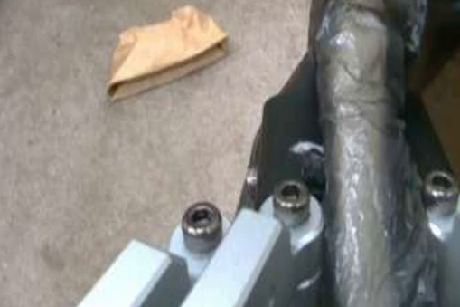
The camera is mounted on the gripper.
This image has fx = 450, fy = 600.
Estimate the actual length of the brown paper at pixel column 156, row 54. 17.8 centimetres
